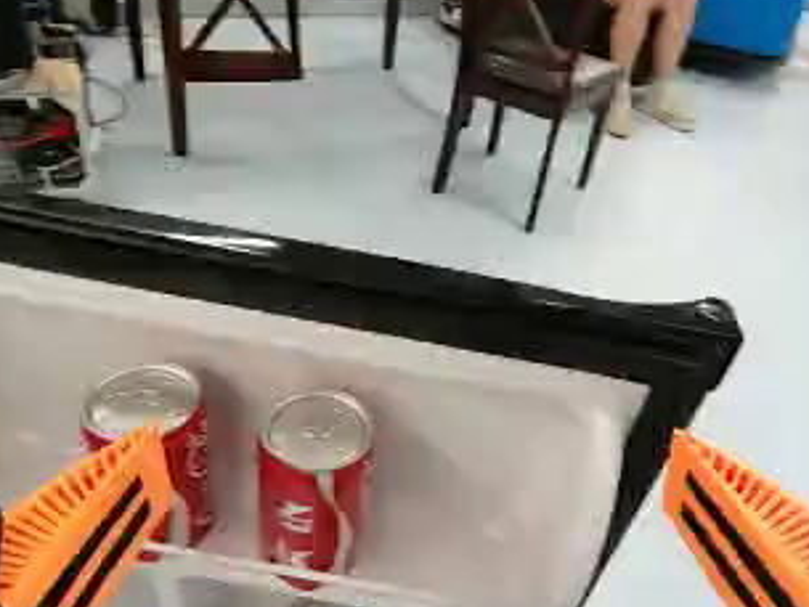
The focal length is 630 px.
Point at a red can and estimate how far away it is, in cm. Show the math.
Pixel: (319, 438)
Opposite edges: (304, 566), (319, 392)
Size in the image = √((319 - 304)² + (566 - 392)²) = 175 px
True size ≈ 8.8 cm
Depth = focal length · true size / size in the image = 630 · 8.8 / 175 = 31.7 cm
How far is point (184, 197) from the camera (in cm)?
184.4
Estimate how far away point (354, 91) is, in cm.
274.5
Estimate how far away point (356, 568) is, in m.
0.357
